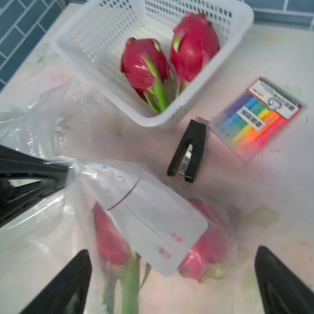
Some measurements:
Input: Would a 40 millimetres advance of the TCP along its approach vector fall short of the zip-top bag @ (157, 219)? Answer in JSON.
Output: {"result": true}
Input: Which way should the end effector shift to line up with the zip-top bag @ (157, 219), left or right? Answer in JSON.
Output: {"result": "left"}
